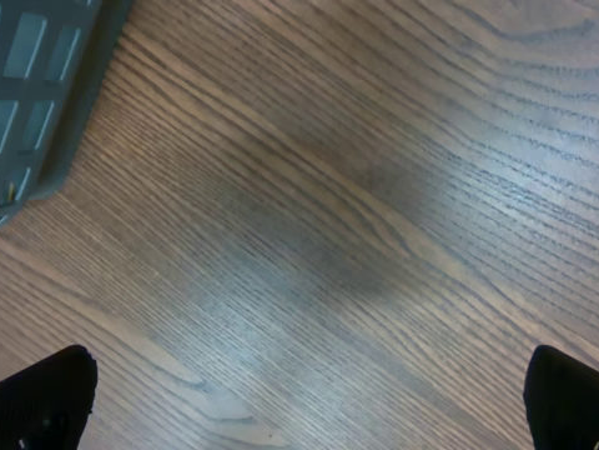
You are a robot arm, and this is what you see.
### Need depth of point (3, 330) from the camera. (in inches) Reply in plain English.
Approximately 11.6 inches.

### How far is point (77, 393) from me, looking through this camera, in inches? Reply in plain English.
It's about 3.5 inches away.

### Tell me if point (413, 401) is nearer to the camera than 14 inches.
Yes.

